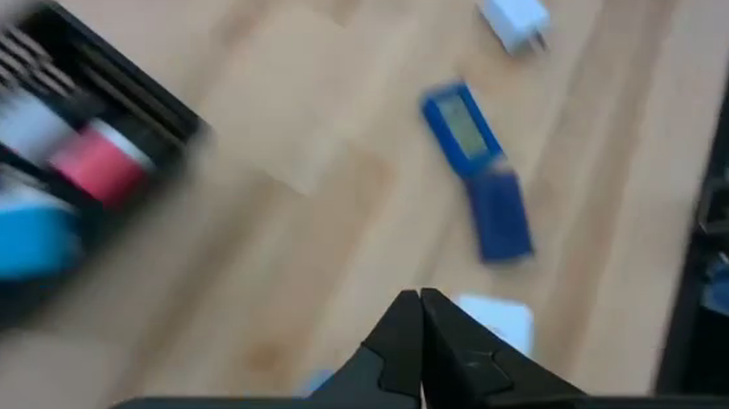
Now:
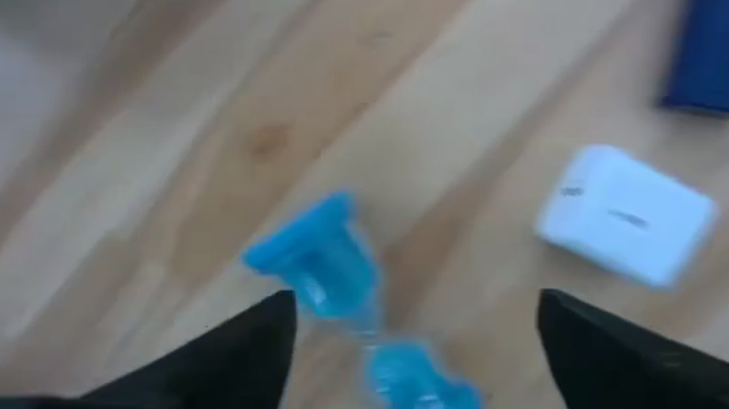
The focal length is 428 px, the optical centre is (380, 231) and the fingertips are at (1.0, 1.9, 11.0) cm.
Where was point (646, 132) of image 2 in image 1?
[482, 277]
